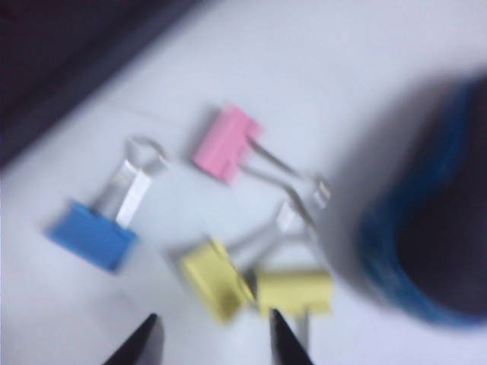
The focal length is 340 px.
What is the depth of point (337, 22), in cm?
13.6
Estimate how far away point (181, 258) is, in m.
0.13
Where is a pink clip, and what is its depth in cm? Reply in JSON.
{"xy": [224, 148], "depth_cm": 12.4}
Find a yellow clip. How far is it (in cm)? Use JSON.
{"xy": [208, 269], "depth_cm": 12.1}
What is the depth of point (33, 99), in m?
0.11
